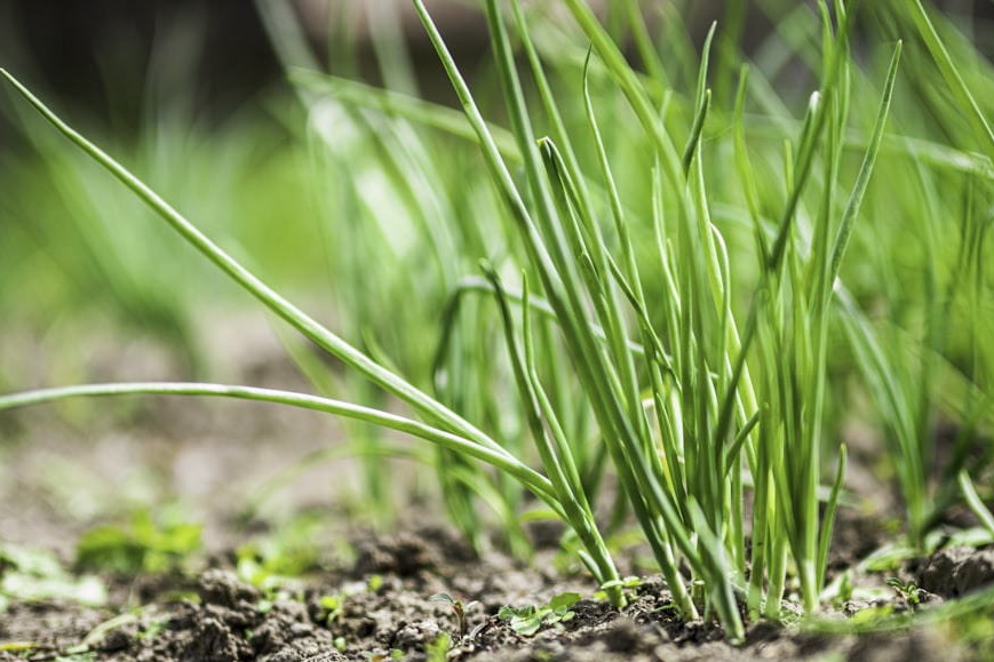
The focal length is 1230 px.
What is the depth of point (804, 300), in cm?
31.4
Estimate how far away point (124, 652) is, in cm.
39.4
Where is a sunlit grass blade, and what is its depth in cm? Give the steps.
Pixel: (267, 289)
Edge pixels: (2, 73), (503, 454)
Apparent size = sqrt((503 - 2)^2 + (454 - 73)^2) = 629 px
Actual size: about 16.0 cm
Depth = focal length * actual size / apparent size = 1230 * 16.0 / 629 = 31.3 cm
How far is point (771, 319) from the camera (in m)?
0.313
